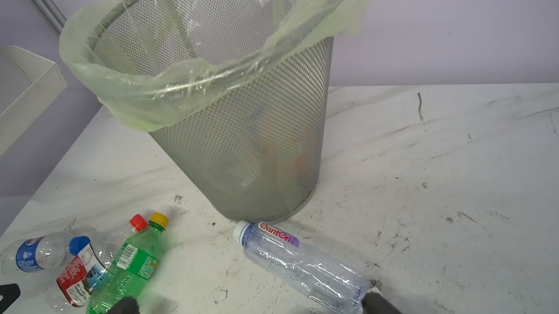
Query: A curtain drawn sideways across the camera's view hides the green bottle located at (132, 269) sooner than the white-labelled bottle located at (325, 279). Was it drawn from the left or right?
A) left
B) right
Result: A) left
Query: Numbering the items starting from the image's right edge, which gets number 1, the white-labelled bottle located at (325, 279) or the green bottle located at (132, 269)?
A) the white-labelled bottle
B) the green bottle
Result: A) the white-labelled bottle
